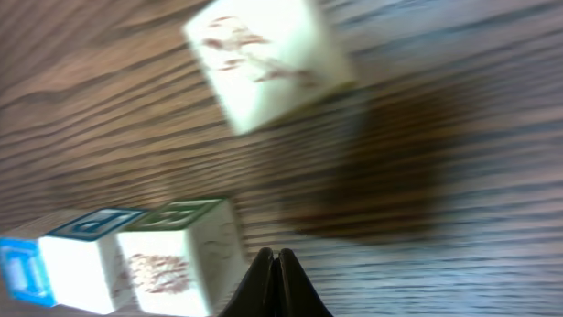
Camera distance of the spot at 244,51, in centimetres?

6.7 centimetres

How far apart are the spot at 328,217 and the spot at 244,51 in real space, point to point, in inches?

2.5 inches

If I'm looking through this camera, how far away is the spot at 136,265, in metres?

0.097 metres

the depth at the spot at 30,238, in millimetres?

116 millimetres

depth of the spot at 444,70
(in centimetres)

8.2 centimetres

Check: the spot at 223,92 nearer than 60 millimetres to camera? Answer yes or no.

no

